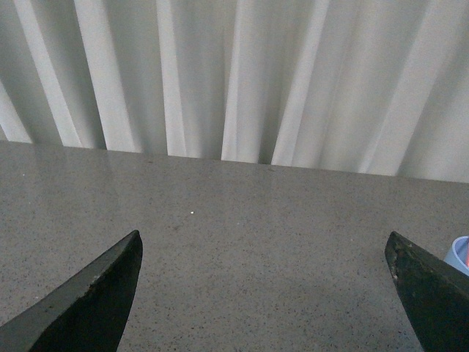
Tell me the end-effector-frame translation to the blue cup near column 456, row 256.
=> Using the gripper's own axes, the move from the fingertips to the blue cup near column 456, row 256 is 242 mm to the right, 167 mm down and 162 mm forward.
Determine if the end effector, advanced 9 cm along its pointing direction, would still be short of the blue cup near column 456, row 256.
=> Yes
